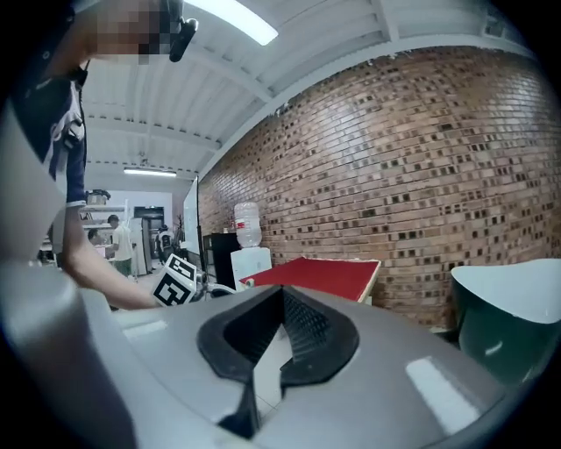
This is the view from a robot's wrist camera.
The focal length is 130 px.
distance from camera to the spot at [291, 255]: 1.24 m
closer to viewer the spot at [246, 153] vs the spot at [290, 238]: the spot at [290, 238]
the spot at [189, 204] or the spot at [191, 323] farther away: the spot at [189, 204]
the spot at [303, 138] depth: 1.11 m
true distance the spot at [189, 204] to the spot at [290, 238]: 1.42 m
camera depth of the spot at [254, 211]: 1.25 m
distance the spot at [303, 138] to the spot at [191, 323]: 1.35 m
